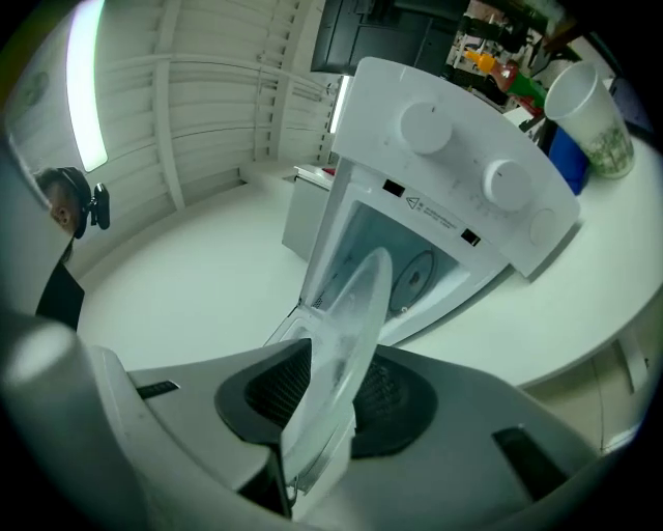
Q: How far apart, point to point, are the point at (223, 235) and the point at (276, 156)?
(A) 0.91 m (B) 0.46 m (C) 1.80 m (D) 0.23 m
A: C
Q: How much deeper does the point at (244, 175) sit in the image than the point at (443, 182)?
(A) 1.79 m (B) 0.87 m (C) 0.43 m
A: A
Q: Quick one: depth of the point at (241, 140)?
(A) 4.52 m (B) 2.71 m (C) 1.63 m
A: C
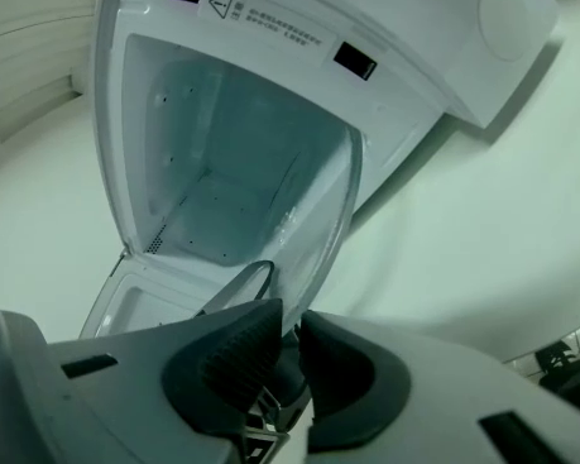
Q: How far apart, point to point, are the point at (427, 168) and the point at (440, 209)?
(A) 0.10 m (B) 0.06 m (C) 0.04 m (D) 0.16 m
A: C
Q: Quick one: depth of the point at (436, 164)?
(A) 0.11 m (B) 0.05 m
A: A
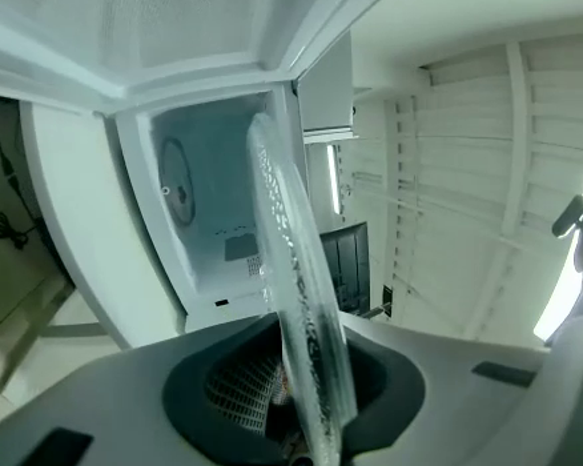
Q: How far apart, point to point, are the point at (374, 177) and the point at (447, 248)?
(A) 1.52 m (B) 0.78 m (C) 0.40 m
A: A
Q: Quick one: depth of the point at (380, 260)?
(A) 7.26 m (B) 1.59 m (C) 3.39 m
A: C
